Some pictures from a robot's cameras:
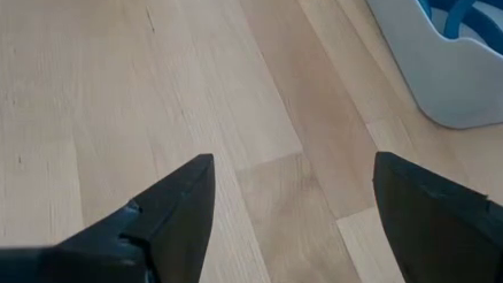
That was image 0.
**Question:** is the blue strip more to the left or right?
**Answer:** right

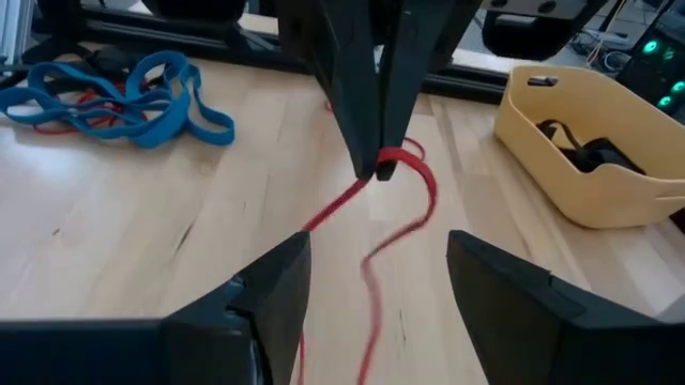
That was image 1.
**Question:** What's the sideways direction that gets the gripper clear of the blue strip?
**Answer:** right

